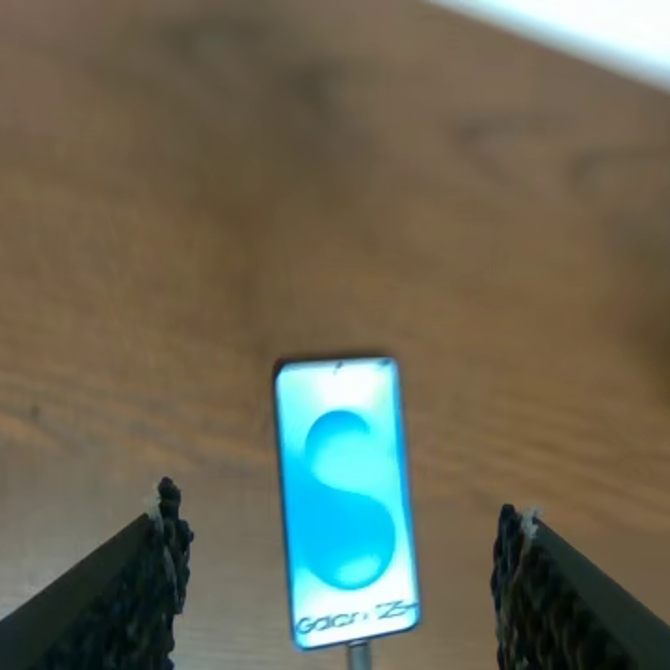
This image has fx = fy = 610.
Euclidean distance to the phone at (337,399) from fingertips	26.1 cm
